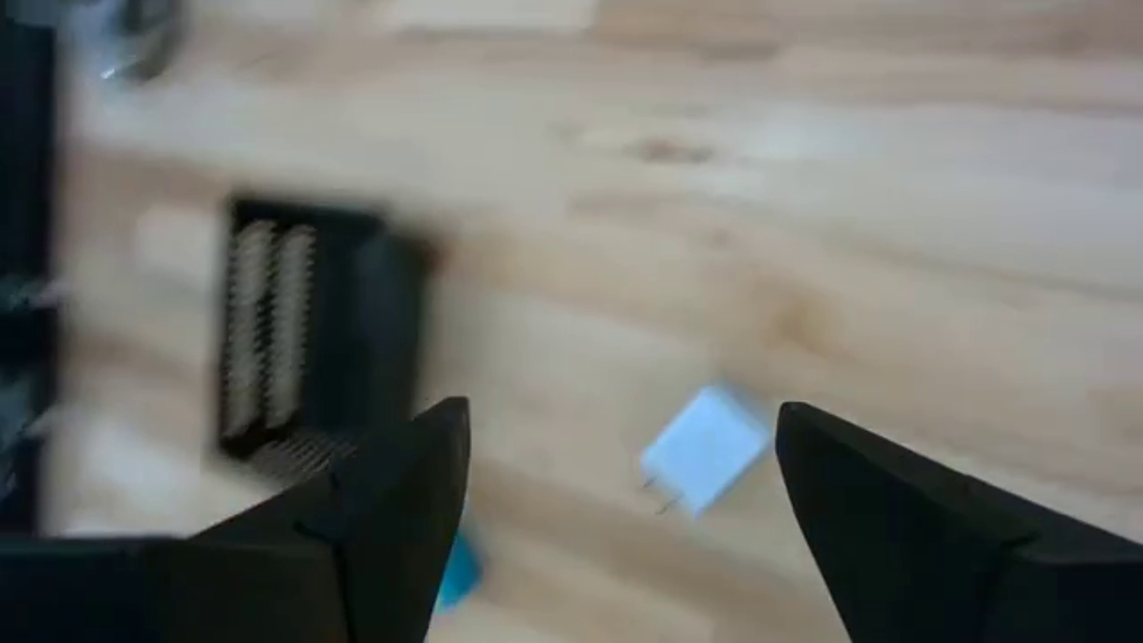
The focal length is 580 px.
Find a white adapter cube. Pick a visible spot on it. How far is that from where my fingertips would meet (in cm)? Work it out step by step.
Where the fingertips would meet: at (628, 422), depth ≈ 10.9 cm
White adapter cube: at (717, 436), depth ≈ 24.1 cm
Forward = object depth - fingertip depth = 24.1 - 10.9 = 13.2 cm
Right of the fingertips ≈ 4.9 cm
Down from the fingertips ≈ 2.8 cm
Straight-line distance = sqrt(forward^2 + right^2 + down^2) = sqrt(13.2^2 + 4.9^2 + 2.8^2) = 14.4 cm
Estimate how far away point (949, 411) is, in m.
0.228
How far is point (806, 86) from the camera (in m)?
0.241
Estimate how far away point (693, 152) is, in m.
0.261
